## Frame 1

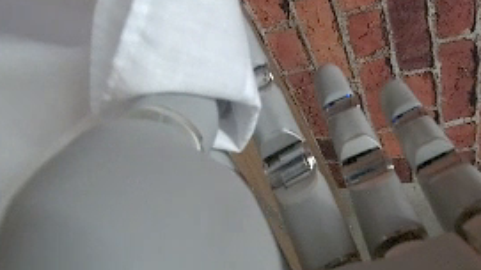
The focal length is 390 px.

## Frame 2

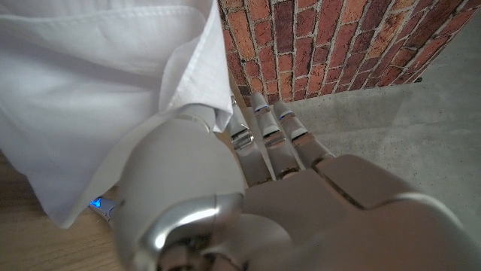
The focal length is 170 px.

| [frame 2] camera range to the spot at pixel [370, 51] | 65.3 centimeters |
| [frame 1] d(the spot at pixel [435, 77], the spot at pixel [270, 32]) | 30.7 centimeters |
